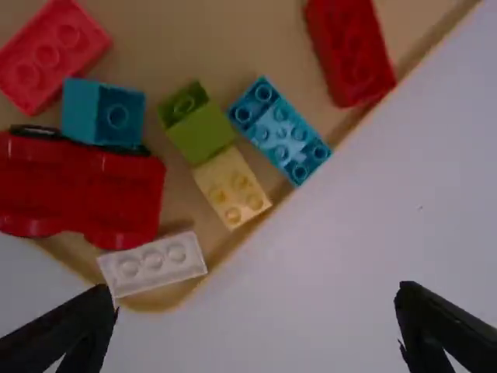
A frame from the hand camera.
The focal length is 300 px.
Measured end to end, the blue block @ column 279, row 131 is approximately 0.063 meters.
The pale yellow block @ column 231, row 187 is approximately 0.033 meters in width.
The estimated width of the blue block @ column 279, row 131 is 0.032 meters.
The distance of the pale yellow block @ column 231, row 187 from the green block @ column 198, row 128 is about 0.041 meters.
